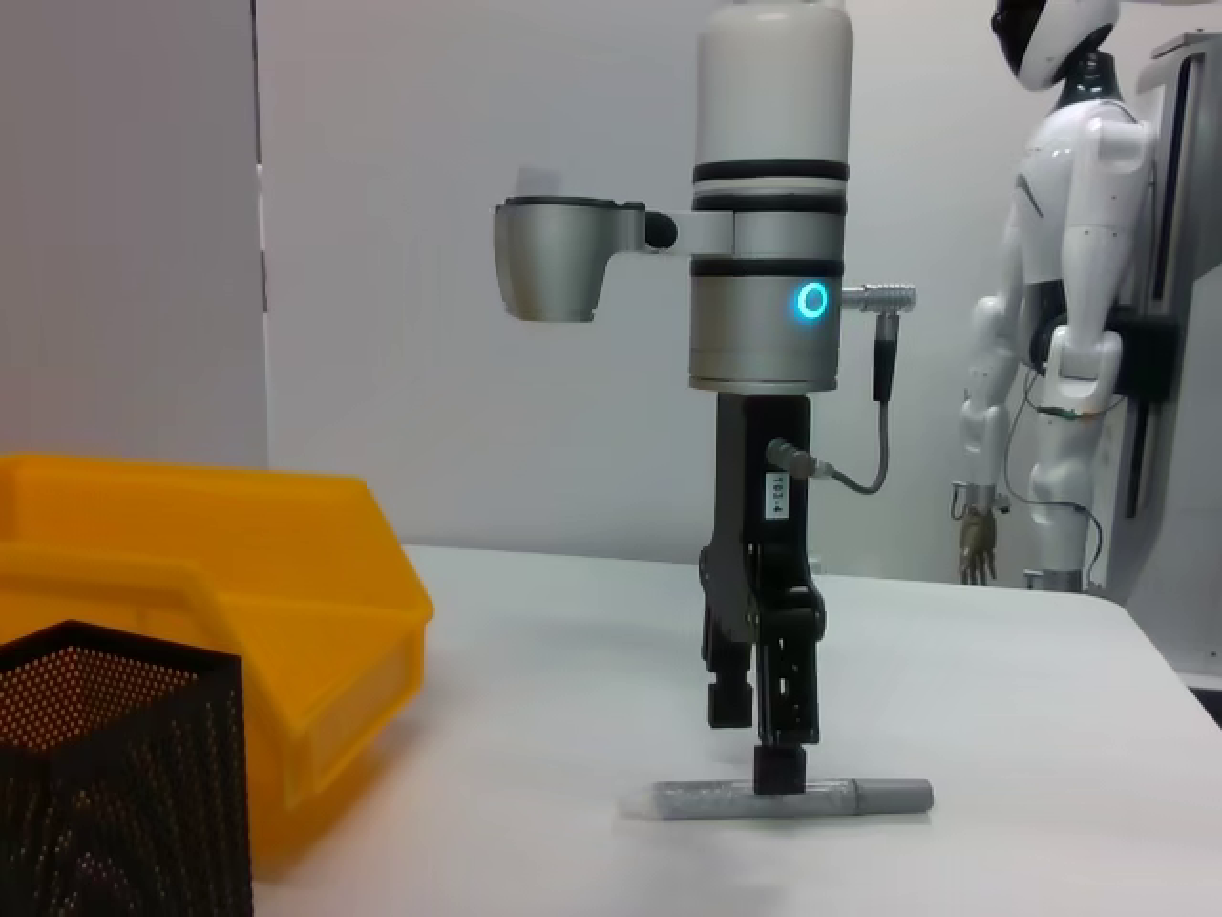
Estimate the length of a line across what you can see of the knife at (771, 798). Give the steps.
True size: about 12.5 cm
Opposite edges: (630, 801), (932, 796)
Size in the image = sqrt((932 - 630)^2 + (801 - 796)^2) = 302 px
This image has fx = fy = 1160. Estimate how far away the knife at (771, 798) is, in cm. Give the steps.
Distance = focal length * true size / size in the image = 1160 * 12.5 / 302 = 48.0 cm
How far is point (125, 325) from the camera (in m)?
0.67
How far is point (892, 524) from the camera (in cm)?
263.0
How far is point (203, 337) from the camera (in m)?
0.76
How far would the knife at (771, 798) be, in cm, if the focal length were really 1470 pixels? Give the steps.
Distance = focal length * true size / size in the image = 1470 * 12.5 / 302 = 60.8 cm
